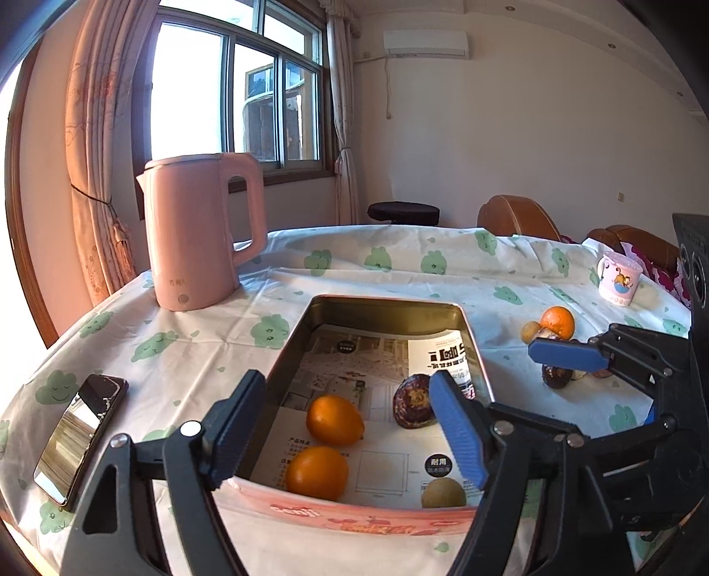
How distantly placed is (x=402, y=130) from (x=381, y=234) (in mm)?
2269

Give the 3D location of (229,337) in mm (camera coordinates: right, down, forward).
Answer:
(-130, 38, 278)

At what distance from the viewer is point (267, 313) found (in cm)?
32.1

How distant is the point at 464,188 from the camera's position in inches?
84.98

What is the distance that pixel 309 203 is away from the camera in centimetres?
193.2

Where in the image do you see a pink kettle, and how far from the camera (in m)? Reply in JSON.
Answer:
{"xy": [199, 230], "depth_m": 0.312}

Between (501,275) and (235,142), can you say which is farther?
(235,142)

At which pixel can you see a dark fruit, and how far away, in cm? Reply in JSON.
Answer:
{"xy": [414, 400], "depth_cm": 17.6}

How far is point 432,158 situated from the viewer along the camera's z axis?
2139 mm

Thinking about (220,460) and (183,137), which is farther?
(183,137)

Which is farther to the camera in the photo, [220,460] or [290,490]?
[290,490]

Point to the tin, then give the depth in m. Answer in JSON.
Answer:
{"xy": [292, 349], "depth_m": 0.213}

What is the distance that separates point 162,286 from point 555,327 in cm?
50.2

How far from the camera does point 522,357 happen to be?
23.7cm

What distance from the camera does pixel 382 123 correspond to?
6.984 feet

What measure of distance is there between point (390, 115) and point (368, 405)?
264.1 centimetres

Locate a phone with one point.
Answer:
[79, 436]

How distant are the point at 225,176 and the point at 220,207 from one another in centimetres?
4.4

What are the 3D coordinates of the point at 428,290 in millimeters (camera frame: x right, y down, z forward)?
(116, -18, 372)

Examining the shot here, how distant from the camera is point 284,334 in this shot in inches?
11.25

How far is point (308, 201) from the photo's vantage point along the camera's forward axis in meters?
1.92
